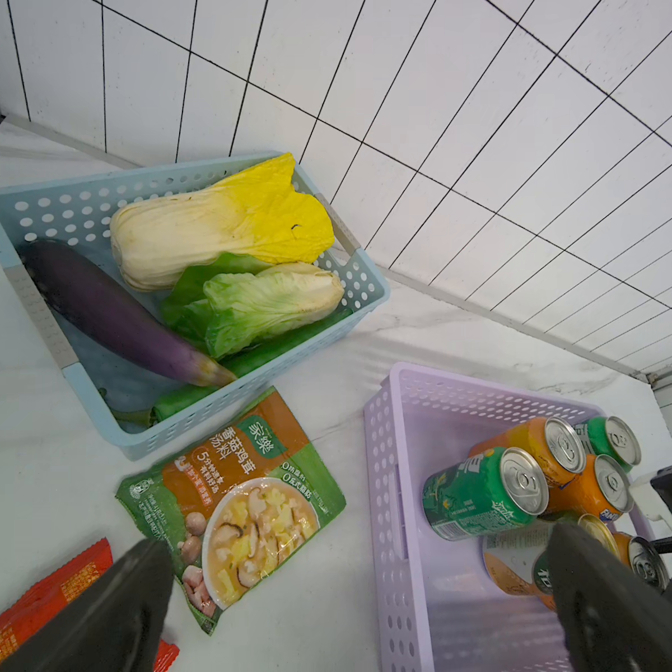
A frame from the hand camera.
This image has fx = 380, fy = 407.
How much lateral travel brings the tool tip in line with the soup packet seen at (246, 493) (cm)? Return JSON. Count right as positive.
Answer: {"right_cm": -7.8}
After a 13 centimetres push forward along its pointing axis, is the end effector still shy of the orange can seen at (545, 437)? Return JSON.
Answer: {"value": true}
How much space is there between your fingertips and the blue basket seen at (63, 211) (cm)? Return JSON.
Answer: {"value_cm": 34.9}
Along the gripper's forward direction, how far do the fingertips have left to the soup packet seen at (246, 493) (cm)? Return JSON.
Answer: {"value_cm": 16.9}
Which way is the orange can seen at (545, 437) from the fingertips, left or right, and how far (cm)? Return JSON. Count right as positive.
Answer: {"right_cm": 20.3}
